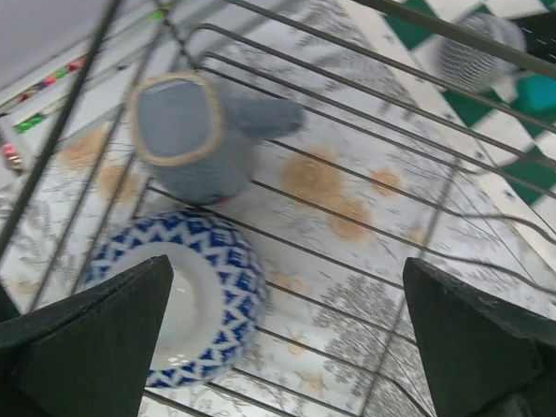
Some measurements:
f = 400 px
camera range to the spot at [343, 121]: 0.300 m
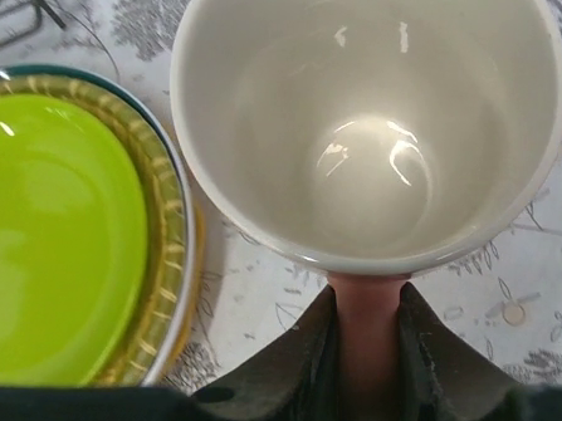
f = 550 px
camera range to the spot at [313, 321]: 0.109 m
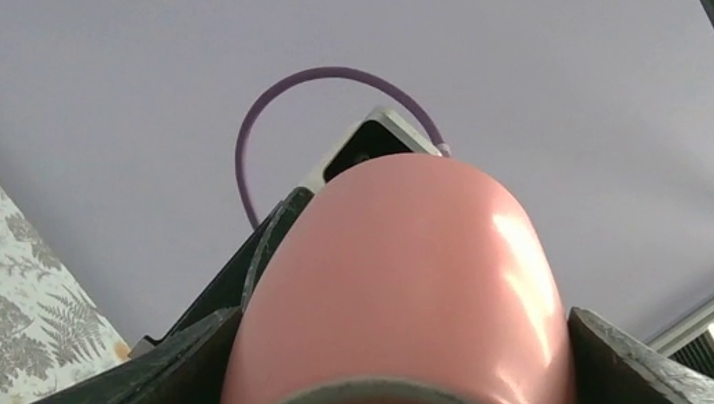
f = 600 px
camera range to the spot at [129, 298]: 0.851 m
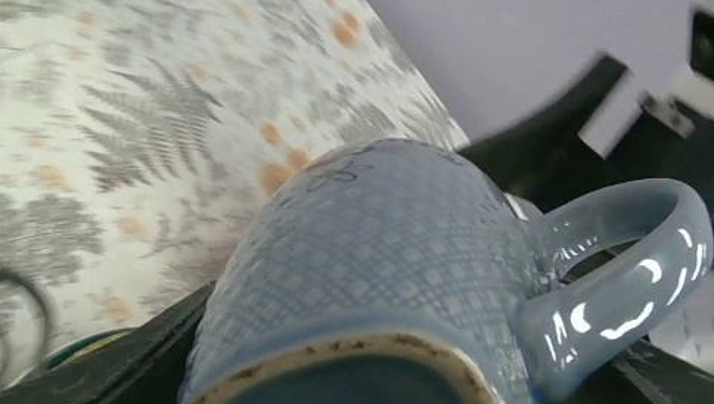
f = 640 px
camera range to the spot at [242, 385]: 0.071 m
